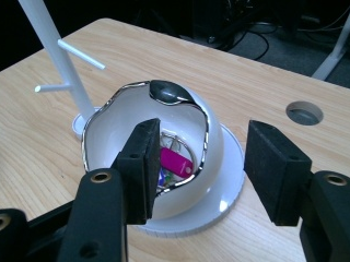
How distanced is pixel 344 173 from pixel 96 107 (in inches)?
13.76

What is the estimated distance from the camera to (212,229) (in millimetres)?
242

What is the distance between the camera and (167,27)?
1.468m

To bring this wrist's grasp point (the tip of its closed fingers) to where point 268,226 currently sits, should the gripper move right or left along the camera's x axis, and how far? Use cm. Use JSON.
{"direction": "right", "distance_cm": 8.2}

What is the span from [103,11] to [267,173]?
1.376m

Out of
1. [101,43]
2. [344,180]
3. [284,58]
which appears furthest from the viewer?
[284,58]

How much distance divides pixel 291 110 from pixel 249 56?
1.326 m

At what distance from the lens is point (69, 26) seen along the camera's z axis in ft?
3.521

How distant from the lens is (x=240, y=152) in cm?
28.5

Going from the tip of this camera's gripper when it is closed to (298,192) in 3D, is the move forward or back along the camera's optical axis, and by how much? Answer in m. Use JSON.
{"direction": "back", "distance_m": 0.038}

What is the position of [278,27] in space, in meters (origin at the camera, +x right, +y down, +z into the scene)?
(0.776, -0.776, 1.744)

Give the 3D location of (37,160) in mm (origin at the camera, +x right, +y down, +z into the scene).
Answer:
(-188, 41, 332)

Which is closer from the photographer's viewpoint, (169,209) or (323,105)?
(169,209)

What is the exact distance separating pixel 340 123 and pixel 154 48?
359mm

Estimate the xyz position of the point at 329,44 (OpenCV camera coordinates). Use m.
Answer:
(1.040, -0.585, 1.544)

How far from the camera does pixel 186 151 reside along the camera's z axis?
27.7 cm

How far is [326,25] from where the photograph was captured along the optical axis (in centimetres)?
163.1

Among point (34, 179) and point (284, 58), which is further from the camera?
point (284, 58)

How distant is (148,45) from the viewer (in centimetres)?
50.4

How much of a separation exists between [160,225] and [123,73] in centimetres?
29.9

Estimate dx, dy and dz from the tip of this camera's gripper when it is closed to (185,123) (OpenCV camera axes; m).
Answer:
(-0.001, -0.016, 0.165)

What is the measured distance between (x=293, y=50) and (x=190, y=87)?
1.444 m

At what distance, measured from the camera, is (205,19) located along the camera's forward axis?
1500 mm

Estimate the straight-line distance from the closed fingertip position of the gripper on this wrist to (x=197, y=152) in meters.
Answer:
0.156

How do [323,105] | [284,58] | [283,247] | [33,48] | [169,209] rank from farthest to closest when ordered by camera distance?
[284,58] → [33,48] → [323,105] → [283,247] → [169,209]

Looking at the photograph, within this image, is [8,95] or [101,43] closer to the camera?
[8,95]

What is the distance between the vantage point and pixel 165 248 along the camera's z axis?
0.776 feet
